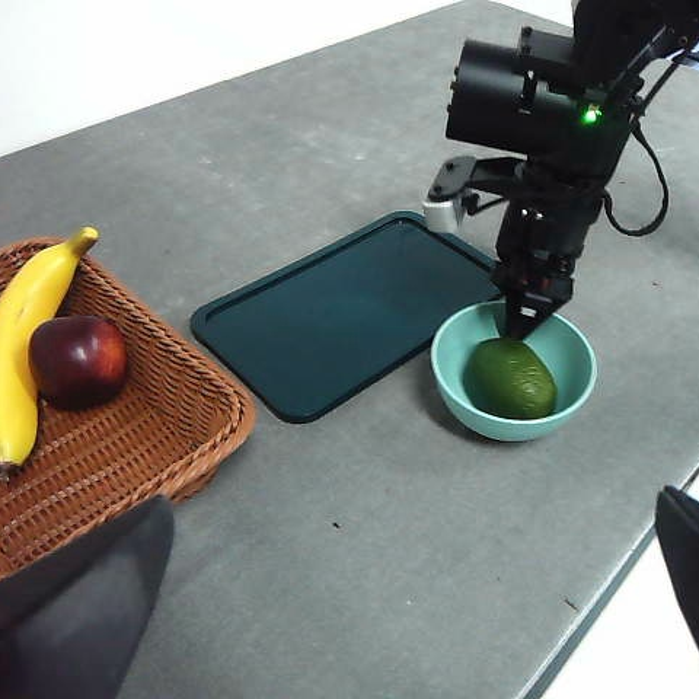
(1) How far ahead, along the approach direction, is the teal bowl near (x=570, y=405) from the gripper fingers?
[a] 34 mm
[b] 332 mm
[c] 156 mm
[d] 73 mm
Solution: b
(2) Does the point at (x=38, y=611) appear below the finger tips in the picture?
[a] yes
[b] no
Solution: a
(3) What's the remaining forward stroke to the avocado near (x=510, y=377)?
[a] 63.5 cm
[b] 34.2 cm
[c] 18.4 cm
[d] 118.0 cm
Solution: b
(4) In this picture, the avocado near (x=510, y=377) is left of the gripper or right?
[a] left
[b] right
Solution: b
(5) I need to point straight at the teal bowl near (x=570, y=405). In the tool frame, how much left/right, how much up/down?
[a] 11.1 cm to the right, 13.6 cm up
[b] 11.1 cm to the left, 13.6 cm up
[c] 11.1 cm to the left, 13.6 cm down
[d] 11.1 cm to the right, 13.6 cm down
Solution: d
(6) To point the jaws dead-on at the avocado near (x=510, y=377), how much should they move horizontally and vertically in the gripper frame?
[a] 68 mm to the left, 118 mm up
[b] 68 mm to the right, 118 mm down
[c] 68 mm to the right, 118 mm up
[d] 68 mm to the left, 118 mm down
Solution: b
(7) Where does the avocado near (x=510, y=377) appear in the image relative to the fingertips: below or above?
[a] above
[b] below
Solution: a
